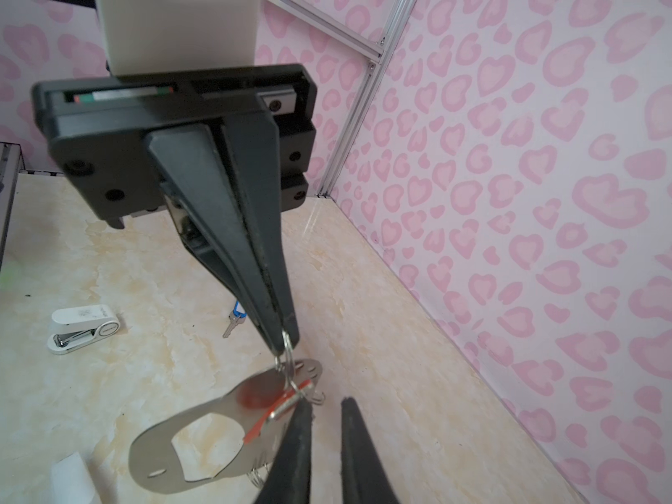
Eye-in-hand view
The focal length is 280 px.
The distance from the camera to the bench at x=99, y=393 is 11.8 in.
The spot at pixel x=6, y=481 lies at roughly 9.0 in from the camera.
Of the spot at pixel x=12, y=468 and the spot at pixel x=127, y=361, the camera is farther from the spot at pixel x=127, y=361.
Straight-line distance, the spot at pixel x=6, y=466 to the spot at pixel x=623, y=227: 32.0 in.
